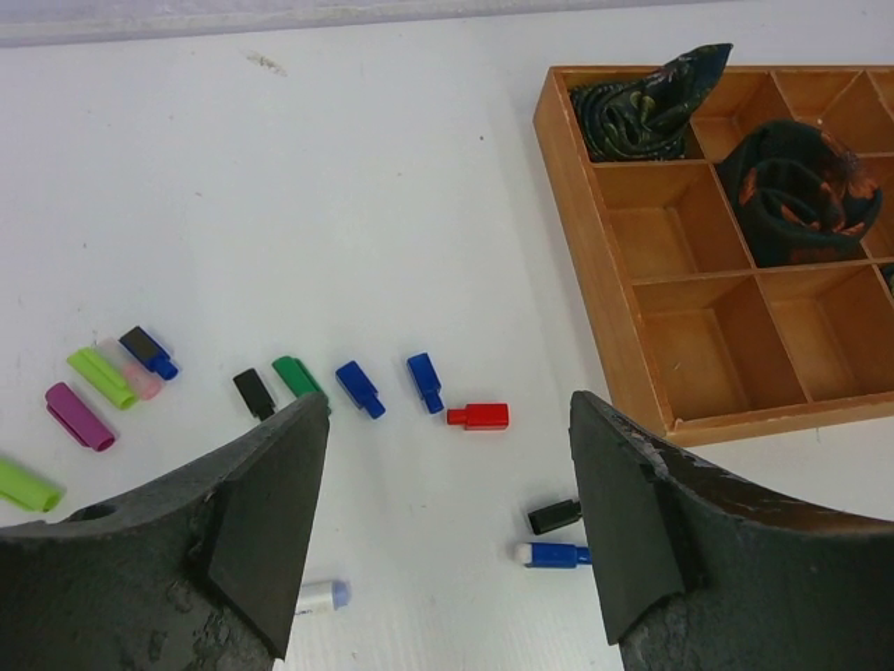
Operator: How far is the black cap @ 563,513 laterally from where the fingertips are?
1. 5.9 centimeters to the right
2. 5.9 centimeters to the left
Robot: 1.
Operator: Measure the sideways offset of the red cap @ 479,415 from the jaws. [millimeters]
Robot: 16 millimeters to the right
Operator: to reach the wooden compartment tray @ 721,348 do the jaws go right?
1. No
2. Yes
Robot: 2.
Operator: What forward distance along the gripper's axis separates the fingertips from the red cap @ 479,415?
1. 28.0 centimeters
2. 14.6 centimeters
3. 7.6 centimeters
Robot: 3.
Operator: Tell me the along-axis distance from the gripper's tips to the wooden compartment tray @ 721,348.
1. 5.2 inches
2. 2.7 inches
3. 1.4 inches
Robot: 1.
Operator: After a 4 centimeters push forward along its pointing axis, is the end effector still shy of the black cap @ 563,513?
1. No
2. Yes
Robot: 1.
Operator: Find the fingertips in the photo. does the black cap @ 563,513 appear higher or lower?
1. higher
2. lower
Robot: 2.
